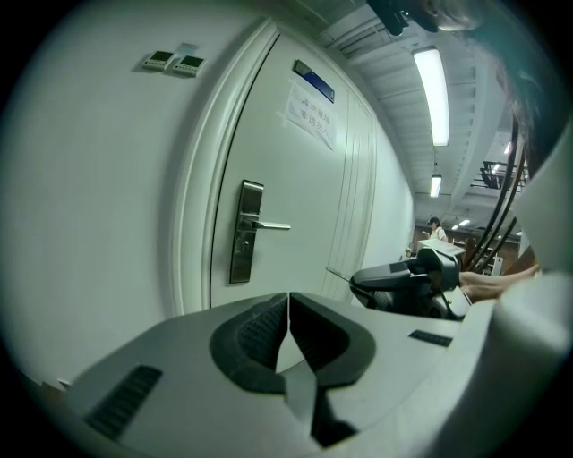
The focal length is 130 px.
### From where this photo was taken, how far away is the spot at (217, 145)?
Roughly 0.316 meters.

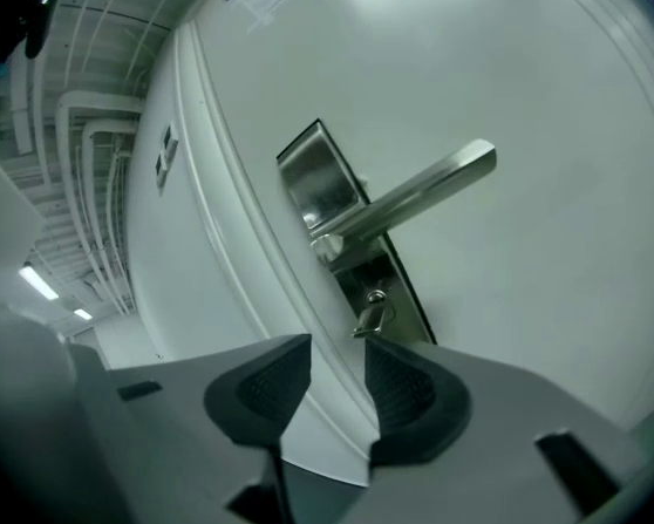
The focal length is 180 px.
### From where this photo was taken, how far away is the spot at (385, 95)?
Roughly 0.120 meters.

